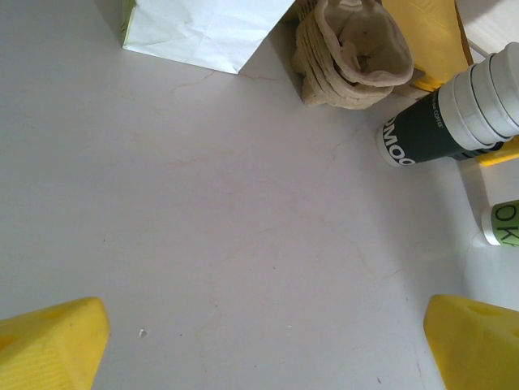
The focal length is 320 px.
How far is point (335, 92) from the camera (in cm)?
31.1
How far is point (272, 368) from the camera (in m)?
0.269
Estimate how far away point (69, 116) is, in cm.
23.5
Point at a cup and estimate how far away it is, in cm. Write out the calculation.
Pixel: (499, 221)
Edge pixels: (500, 204), (500, 244)
Apparent size = 244 − 204 = 40 px
Actual size ≈ 6.3 cm
Depth = focal length × actual size / apparent size = 320 × 6.3 / 40 = 50.4 cm
